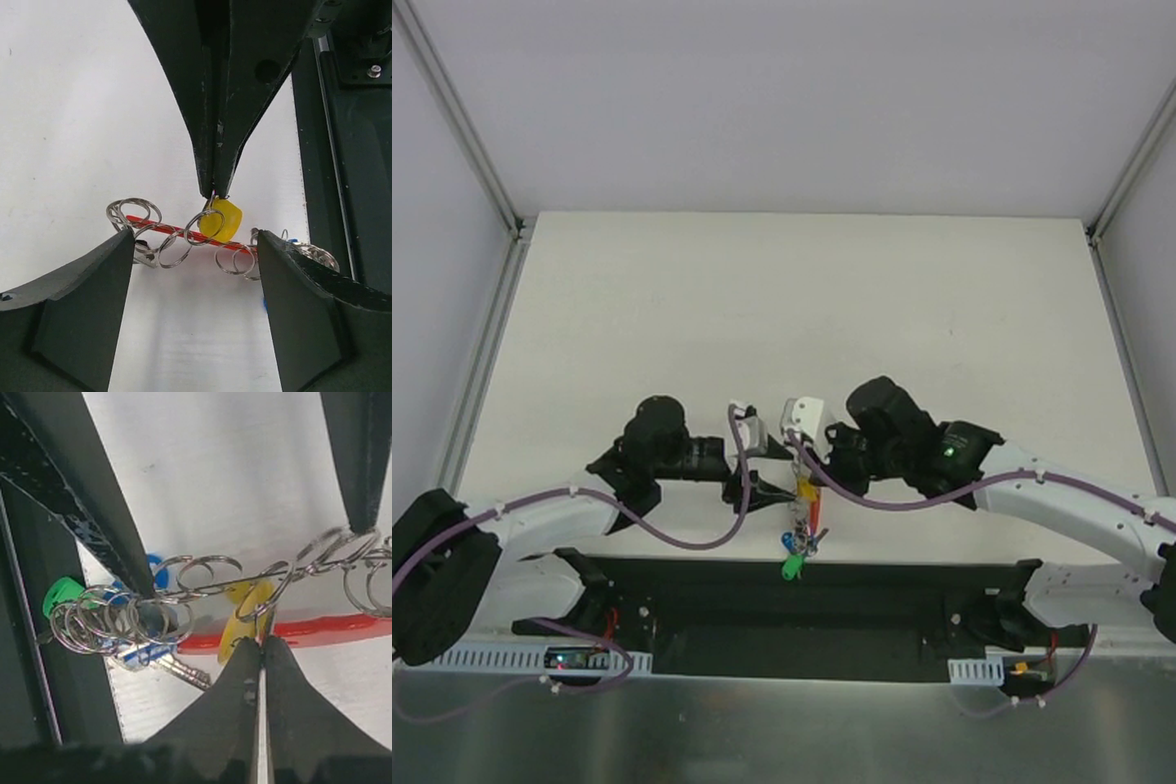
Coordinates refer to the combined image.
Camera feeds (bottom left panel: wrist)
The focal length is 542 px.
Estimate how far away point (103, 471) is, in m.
0.132
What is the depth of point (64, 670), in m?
0.262
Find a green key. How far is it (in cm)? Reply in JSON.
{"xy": [61, 597], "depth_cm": 25.7}
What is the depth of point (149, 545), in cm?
25.8
